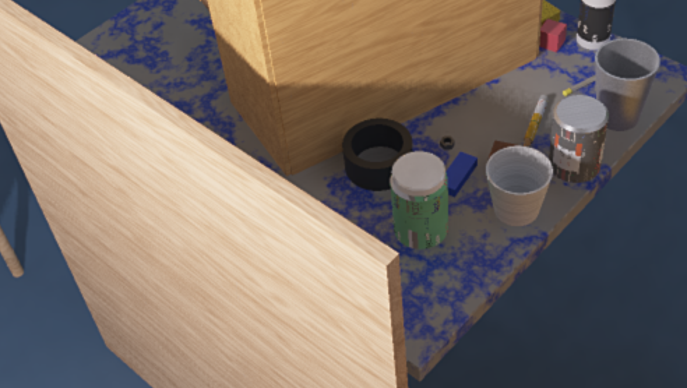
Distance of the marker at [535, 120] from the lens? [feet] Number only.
4.9
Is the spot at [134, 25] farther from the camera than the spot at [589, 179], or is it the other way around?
spot at [134, 25]
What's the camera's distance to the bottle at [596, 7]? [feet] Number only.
5.1
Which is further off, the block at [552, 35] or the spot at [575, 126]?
block at [552, 35]
